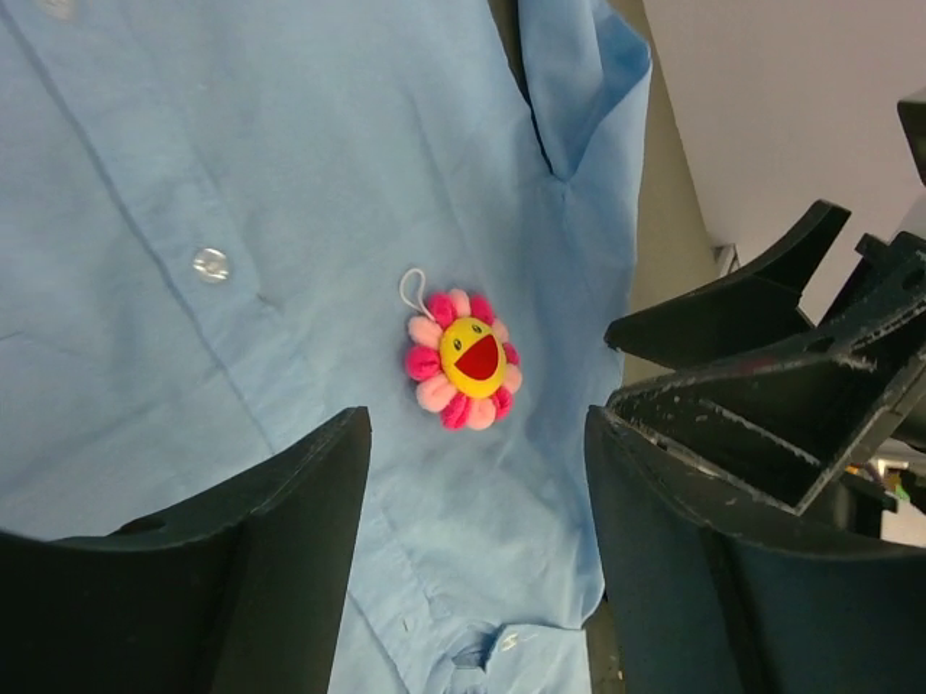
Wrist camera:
At what distance from the camera does the garment near (329,143) appear?

~229 millimetres

Need the left-right offset of the garment near (329,143) wrt the fingertips.

60 millimetres left

How far ahead of the fingertips, along the gripper's axis, is the pink flower brooch near (460,362)?

~85 millimetres

